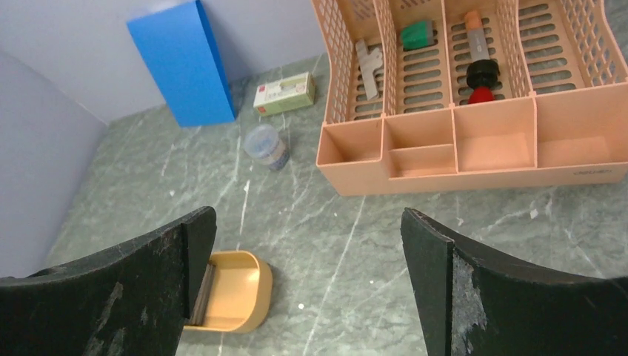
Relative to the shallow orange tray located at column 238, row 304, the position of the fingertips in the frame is higher.
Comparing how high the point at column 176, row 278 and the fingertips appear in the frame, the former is lower.
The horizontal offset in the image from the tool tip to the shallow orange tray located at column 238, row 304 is 108 mm to the left.
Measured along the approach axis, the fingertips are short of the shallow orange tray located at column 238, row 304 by 70 mm.
